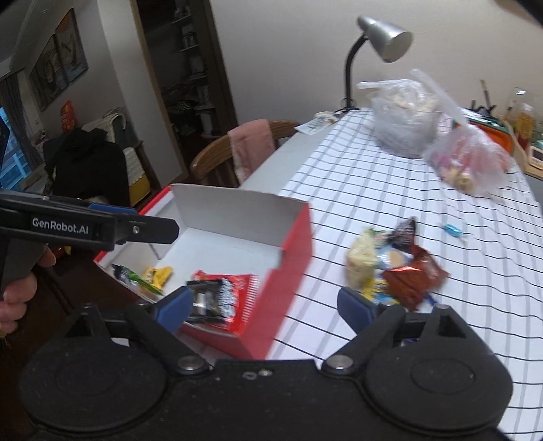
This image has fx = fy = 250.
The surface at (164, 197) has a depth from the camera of 45 cm.
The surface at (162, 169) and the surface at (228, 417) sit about 228 cm from each other.
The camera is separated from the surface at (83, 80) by 155 cm.
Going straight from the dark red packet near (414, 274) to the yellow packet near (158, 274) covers 40 cm.
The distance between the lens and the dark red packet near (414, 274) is 29 cm.
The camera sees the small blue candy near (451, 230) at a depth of 38 cm.
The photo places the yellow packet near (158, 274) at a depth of 41 cm.
